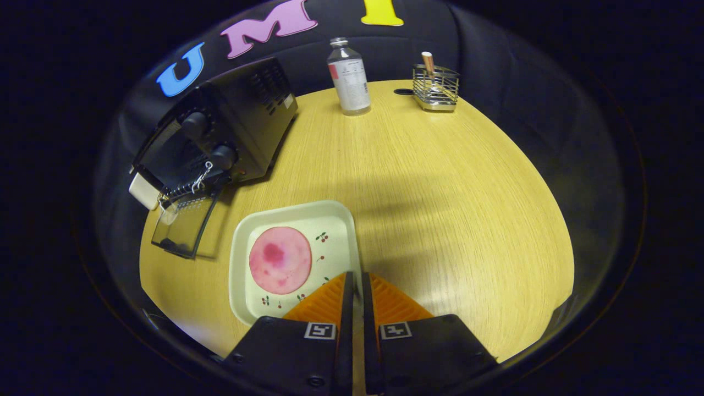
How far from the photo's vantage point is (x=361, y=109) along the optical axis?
0.31 meters

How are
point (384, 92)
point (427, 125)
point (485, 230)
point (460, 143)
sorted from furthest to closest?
point (384, 92), point (427, 125), point (460, 143), point (485, 230)

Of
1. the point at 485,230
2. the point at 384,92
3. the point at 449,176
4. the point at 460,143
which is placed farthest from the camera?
the point at 384,92

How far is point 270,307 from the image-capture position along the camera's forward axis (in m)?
0.15

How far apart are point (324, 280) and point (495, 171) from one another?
267mm

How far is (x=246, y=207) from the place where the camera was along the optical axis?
0.24m

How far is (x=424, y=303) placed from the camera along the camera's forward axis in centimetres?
13.2

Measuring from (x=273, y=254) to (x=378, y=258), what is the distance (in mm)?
116

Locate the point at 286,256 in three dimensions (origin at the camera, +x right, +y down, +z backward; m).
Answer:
(-0.076, 0.064, -0.178)

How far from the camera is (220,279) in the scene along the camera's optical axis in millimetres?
177

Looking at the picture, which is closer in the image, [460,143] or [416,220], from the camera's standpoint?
[416,220]

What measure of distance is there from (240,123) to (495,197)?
0.33m

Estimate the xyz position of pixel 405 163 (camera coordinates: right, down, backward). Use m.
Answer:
(0.064, -0.064, -0.228)

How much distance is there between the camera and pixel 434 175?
209mm

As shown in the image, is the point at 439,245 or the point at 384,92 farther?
the point at 384,92

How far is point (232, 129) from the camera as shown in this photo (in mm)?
159

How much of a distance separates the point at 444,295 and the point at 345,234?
12.2 cm

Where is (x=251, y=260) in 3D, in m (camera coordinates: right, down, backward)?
(-0.128, 0.077, -0.181)

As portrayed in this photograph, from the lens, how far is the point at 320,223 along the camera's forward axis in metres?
0.20

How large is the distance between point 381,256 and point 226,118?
247 mm

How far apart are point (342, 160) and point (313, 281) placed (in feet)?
0.61

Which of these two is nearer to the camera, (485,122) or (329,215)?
(329,215)

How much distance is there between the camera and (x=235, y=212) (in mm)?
237
